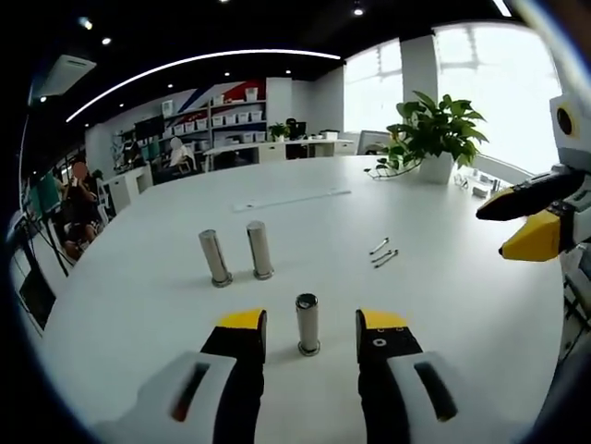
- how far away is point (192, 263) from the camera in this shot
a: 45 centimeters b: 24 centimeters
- b
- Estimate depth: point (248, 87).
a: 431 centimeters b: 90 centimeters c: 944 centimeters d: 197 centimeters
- a
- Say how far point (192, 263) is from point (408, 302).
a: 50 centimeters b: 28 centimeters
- b
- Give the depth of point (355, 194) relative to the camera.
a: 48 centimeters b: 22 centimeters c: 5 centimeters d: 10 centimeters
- a
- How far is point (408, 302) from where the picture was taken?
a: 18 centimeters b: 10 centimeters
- a
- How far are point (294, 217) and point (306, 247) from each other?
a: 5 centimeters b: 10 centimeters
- b
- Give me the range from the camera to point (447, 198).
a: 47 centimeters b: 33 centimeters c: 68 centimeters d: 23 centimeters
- a
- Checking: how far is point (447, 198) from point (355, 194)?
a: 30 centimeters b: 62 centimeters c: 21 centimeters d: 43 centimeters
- a
